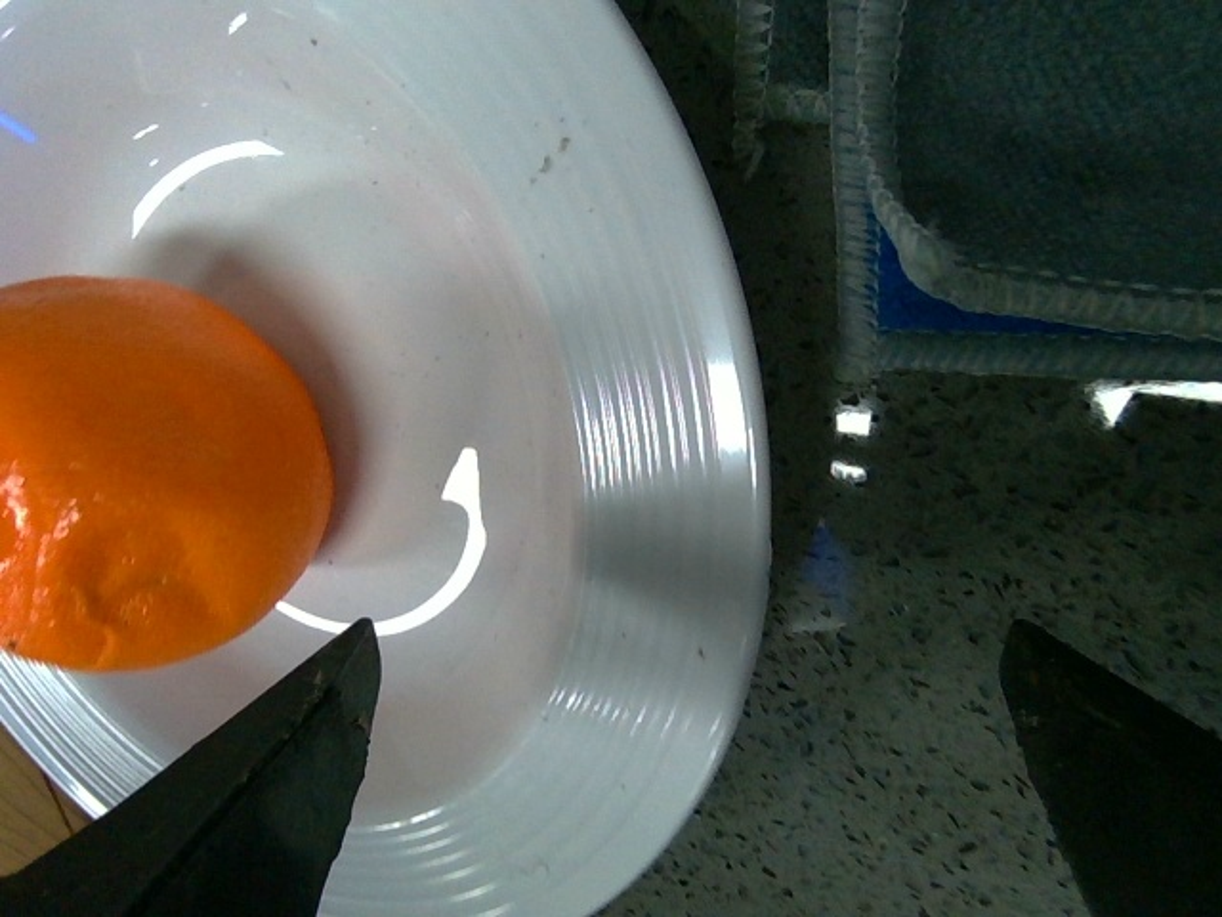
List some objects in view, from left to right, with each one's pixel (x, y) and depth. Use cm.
- orange fruit: [167, 474], 11.6 cm
- white plate: [485, 239], 12.2 cm
- gray cloth: [1068, 138], 9.2 cm

